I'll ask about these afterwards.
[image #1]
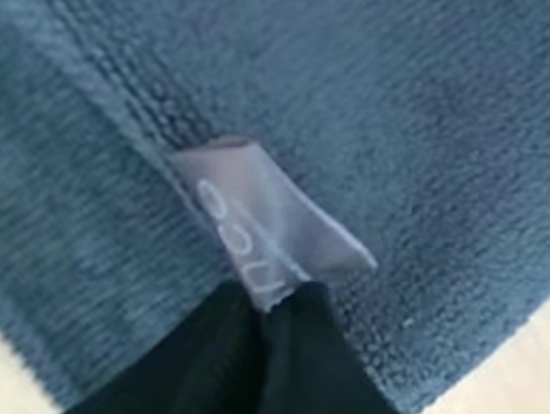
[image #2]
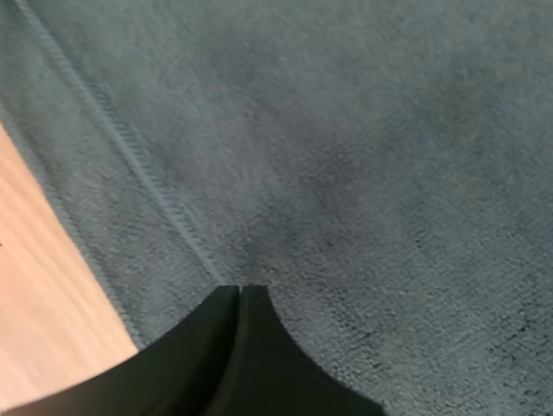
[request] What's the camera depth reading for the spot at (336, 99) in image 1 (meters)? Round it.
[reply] 0.14 m
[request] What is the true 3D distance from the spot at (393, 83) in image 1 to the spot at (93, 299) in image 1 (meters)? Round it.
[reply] 0.06 m
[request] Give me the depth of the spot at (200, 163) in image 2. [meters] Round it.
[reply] 0.15 m
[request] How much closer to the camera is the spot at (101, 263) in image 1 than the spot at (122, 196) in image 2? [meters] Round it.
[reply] 0.02 m
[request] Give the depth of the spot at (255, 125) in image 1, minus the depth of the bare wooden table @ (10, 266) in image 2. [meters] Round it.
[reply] -0.02 m
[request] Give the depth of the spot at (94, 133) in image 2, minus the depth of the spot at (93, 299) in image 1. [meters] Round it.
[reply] 0.02 m
